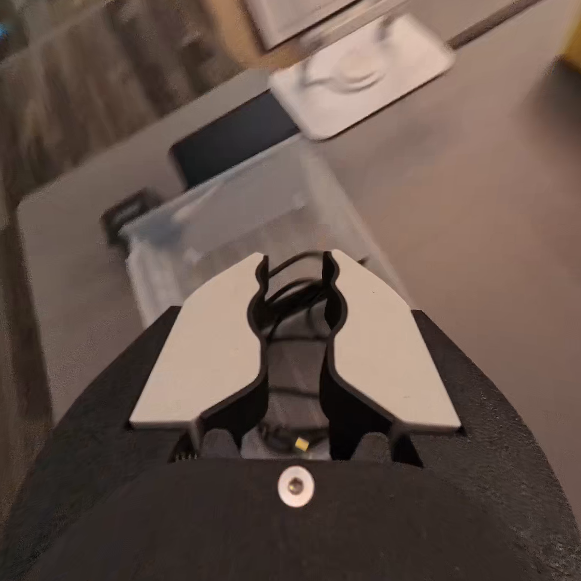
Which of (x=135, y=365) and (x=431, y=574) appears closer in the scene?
(x=431, y=574)

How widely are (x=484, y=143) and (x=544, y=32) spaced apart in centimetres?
19.5

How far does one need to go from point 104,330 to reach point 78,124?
1.810 metres

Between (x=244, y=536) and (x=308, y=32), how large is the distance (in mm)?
363

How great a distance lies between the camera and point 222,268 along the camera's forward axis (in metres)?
0.392

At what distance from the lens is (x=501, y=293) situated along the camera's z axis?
12.33 inches

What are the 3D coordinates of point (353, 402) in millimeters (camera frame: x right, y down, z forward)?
(14, 25, 69)

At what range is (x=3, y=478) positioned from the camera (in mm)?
1203

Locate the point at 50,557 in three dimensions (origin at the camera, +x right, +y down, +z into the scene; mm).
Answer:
(-33, 37, 45)

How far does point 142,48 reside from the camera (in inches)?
66.54

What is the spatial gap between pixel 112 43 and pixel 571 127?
7.825 feet

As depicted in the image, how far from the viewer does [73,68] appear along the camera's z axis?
1.787m

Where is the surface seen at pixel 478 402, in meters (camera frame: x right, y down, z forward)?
(0.042, 0.025, 0.067)

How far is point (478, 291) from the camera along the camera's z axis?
0.319 meters

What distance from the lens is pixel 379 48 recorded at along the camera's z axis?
1.379 feet

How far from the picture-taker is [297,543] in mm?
45

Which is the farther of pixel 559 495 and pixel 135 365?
pixel 135 365

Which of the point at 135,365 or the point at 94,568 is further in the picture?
the point at 135,365

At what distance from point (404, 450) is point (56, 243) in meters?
0.557

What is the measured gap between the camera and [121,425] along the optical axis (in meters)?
0.064

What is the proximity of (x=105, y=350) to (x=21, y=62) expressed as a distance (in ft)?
8.681
